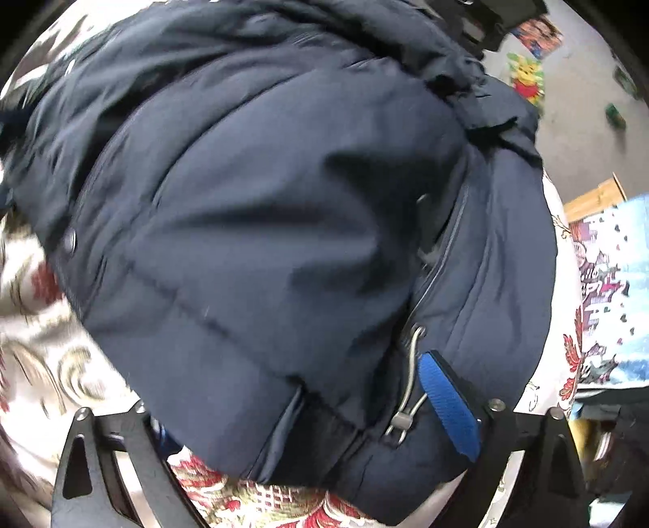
### Any idea how far the jacket at [252, 228] is from the surface at [239, 80]? Round it. Don't use digits.
Eight centimetres.

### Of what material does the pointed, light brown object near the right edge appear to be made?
It appears to be wood.

### camera to the jacket at [252, 228] distance pls
Round it. Don't use digits.
Eight centimetres.

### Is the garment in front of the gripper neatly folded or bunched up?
The garment is bunched up and wrinkled rather than neatly folded.

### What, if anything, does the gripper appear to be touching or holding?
The gripper's blue-padded right finger appears to be touching the dark navy jacket.

### the surface at [525, 194] further than 30 centimetres from cam
Yes or no?
No.

### How far does the surface at [359, 258] lie from the point of view of this shot? Round it. Don't use digits.
Nine centimetres.

